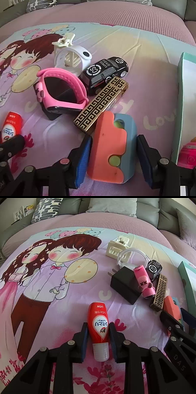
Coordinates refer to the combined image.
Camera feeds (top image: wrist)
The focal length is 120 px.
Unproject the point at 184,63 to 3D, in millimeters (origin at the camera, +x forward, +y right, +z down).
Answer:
(163, 141, -61)

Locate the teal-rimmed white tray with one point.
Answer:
(180,104)

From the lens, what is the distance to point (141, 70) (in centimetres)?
17.8

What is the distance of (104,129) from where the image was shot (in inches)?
4.41

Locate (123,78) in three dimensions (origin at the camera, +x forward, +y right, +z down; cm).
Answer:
(17.2, 3.6, -2.8)

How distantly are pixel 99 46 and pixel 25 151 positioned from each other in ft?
0.703

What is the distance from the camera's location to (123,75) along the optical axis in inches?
6.80

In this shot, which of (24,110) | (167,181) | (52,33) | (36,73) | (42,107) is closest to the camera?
(167,181)

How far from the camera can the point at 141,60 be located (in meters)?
0.192

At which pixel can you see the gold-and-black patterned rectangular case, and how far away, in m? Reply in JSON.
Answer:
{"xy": [101, 103], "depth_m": 0.137}

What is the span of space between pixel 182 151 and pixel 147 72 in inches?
5.03

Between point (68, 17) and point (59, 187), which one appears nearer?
point (59, 187)

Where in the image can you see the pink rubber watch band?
(60, 89)

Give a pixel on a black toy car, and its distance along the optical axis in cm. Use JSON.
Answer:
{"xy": [105, 73], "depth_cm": 15.3}

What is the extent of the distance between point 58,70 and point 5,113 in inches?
4.71

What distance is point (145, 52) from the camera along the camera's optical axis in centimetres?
20.6

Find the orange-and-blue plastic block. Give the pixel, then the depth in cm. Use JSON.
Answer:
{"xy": [113, 147], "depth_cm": 10.0}

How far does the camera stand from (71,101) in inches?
5.52

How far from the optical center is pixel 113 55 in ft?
0.669

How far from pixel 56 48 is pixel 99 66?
0.080 m

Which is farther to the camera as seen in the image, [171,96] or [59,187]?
[171,96]

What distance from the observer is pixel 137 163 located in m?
0.105
